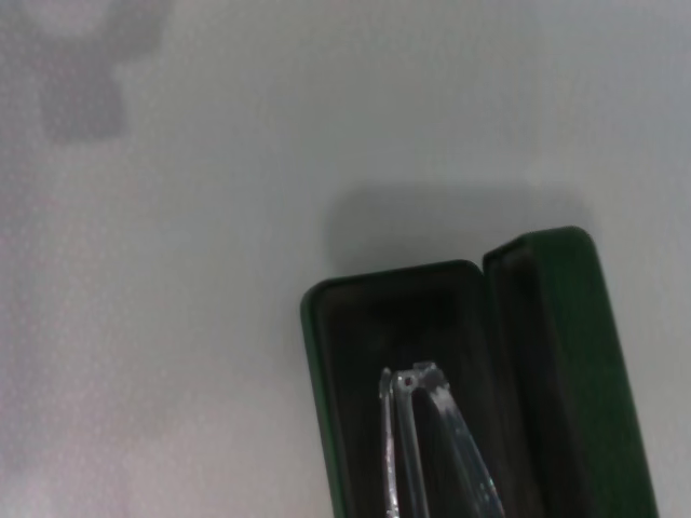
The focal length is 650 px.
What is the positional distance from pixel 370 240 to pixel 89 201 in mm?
95

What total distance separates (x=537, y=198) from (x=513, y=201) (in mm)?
11

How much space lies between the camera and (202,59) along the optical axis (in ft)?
0.751

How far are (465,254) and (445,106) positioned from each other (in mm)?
58

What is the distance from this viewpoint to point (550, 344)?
0.170m

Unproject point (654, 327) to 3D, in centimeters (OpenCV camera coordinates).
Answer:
(12.3, 2.7, 26.8)

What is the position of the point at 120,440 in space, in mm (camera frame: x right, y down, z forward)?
(-71, 55, 202)

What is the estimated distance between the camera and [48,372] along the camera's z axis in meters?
0.199

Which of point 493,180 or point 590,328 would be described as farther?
point 493,180

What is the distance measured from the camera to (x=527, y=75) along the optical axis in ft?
0.885

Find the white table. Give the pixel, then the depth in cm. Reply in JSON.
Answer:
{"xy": [163, 270], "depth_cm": 21.3}

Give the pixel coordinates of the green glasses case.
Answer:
(454,356)

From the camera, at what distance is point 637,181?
0.278 m

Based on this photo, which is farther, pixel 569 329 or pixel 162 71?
pixel 162 71

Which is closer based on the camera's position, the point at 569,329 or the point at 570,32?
the point at 569,329

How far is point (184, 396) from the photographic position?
209 mm

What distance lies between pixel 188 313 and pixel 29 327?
0.046 metres

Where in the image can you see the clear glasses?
(459, 434)

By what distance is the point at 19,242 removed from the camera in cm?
20.3

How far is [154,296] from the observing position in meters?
0.211
